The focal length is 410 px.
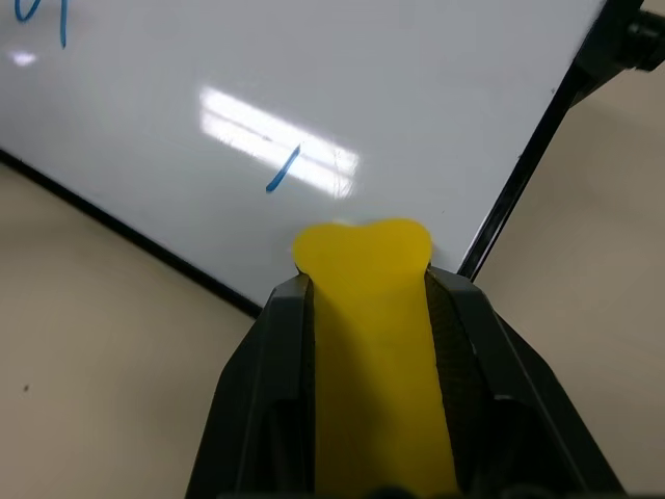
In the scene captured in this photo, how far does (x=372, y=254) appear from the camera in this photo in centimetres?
10.2

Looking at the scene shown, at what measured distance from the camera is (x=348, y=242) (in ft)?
0.340

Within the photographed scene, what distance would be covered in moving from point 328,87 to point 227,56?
3.8cm

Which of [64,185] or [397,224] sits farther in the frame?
[64,185]

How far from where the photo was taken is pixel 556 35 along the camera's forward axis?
0.119 metres

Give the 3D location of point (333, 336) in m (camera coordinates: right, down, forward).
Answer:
(0.001, 0.020, 0.093)

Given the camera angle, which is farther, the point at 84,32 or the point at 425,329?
the point at 84,32

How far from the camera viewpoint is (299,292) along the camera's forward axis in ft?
0.282

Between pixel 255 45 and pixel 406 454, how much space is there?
130mm

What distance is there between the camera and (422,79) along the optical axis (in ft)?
0.414

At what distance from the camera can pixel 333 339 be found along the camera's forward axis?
0.305ft

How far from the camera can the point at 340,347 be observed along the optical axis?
3.62 inches

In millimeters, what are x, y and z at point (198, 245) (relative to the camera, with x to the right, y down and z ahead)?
(-43, -1, 136)

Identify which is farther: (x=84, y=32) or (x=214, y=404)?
(x=84, y=32)

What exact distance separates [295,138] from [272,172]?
13 millimetres

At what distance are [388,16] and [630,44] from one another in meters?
0.070

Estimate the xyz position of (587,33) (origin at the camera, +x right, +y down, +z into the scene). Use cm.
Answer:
(7.6, -6.3, 11.8)

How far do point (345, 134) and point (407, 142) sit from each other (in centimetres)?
2.0

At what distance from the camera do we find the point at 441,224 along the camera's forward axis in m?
0.122

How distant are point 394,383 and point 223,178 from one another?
86 millimetres

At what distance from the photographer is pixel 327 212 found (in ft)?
0.423

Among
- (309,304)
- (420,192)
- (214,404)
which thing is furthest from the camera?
(420,192)

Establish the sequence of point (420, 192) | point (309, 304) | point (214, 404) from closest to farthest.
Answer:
point (214, 404) < point (309, 304) < point (420, 192)
